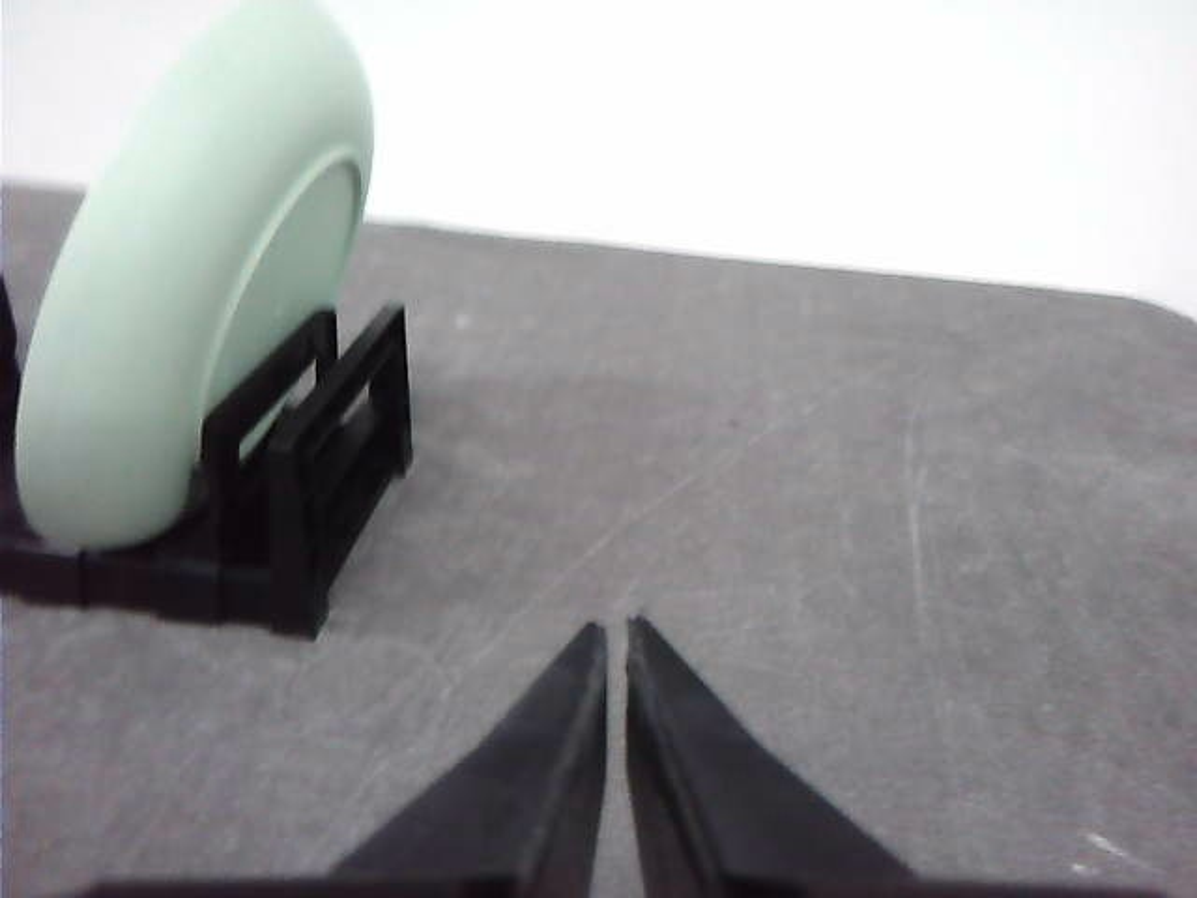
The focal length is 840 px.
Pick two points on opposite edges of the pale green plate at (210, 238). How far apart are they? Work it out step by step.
True size ≈ 17.3 cm
Edge pixels: (30, 518), (347, 43)
Size in the image = √((347 − 30)² + (518 − 43)²) = 571 px
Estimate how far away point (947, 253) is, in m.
0.697
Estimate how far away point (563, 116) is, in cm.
66.0
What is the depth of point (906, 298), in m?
0.654
